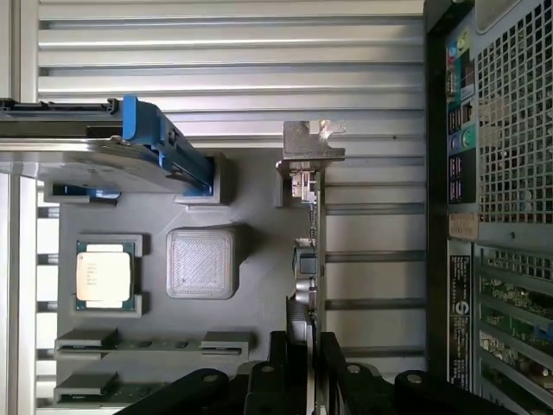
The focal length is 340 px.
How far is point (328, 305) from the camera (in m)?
0.283
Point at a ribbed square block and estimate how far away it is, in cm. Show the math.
Location: (202, 262)
Edge pixels: (202, 227), (202, 298)
Span in the image = 298 - 227 = 71 px
True span ≈ 2.9 cm
Depth = focal length · true span / span in the image = 340 · 2.9 / 71 = 13.9 cm
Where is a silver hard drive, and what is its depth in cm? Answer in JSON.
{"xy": [69, 159], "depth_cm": 15.0}
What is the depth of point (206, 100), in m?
0.288
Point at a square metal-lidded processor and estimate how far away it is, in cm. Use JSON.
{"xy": [103, 274], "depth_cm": 26.3}
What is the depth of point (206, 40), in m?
0.289
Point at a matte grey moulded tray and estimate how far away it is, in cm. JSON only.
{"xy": [255, 299], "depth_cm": 27.8}
